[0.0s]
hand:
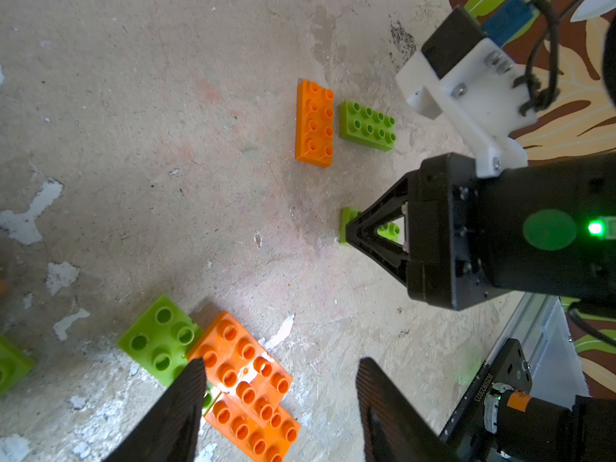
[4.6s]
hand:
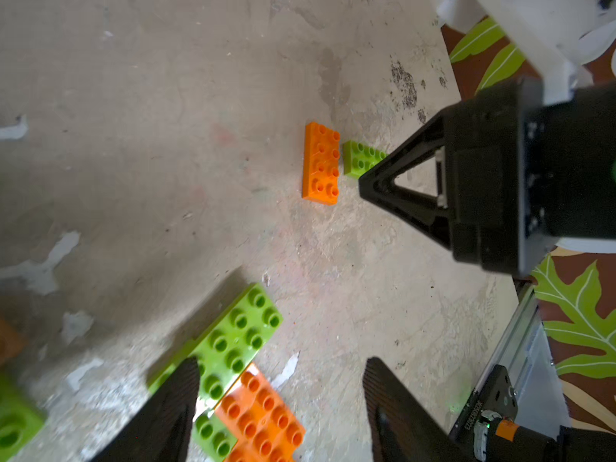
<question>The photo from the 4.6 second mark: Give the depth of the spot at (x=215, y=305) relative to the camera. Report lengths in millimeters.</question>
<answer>168</answer>
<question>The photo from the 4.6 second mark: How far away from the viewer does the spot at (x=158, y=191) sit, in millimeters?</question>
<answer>153</answer>
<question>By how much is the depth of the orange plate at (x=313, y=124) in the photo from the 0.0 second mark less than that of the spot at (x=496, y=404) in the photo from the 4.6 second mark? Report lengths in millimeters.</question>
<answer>155</answer>
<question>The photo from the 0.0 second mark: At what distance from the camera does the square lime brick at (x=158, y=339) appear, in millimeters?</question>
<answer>136</answer>
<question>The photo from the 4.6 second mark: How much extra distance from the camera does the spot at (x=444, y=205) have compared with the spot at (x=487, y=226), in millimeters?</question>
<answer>33</answer>
